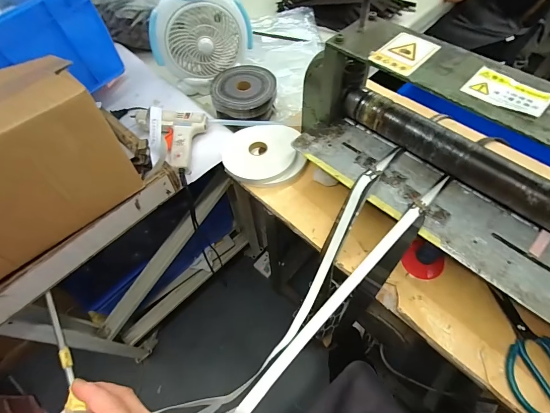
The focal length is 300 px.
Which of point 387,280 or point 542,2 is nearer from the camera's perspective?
point 387,280

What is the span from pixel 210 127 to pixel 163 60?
21.3cm

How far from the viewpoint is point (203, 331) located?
4.201ft

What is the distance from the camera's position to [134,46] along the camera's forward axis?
94.9 centimetres

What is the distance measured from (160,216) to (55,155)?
0.54 m

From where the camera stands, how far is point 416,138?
0.49 meters

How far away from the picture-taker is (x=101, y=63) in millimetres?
679

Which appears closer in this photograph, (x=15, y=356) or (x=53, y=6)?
(x=53, y=6)

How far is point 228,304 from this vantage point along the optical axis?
132.5cm

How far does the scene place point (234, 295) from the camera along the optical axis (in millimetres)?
1333

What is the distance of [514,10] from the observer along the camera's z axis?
42.26 inches

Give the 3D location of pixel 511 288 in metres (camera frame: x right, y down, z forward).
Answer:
(0.313, 0.109, 0.402)

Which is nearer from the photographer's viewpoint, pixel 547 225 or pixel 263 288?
pixel 547 225

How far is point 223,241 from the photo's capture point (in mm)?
1159

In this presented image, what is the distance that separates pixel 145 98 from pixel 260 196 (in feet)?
1.47

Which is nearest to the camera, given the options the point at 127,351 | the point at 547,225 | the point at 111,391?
the point at 111,391

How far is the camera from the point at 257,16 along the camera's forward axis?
1.04 m

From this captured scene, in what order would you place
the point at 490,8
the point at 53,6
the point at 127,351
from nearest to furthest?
the point at 53,6
the point at 127,351
the point at 490,8

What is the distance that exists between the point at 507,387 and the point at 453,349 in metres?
0.07

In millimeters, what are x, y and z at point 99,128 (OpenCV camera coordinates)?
(-271, -121, 469)

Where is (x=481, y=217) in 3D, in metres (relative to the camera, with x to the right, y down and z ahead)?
(0.311, 0.016, 0.458)

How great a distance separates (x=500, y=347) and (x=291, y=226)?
36.6 centimetres

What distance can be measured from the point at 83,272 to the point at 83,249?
18.67 inches
